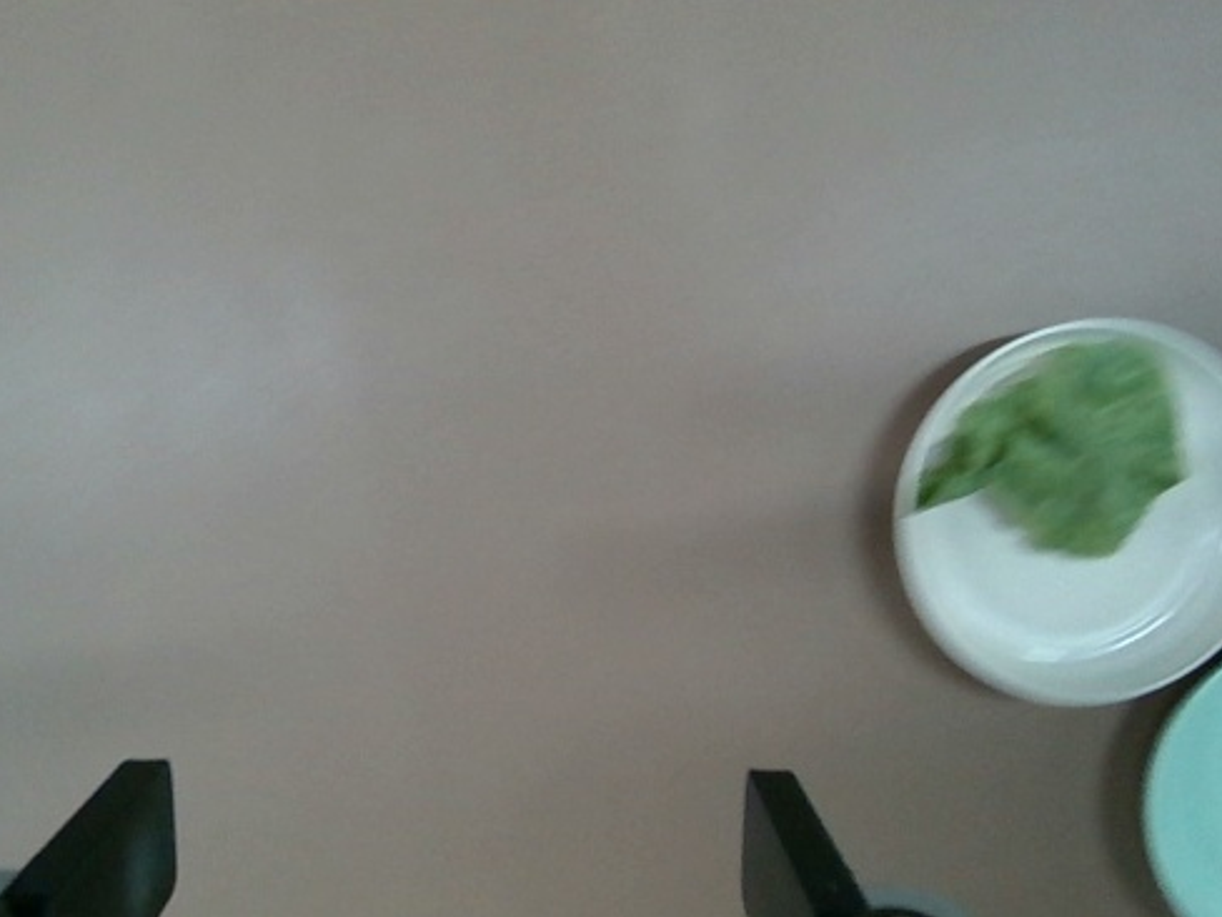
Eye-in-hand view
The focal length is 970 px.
Would the lettuce be too wide to fit between fingers spread 30 cm apart? Yes or no?

No

The camera is staying still. Which way should the lettuce move so it's centred from side to side in the photo?

left

Tell me whether the lettuce needs to go down or up in the image to reach the beige plate located at (1065, 645).

down

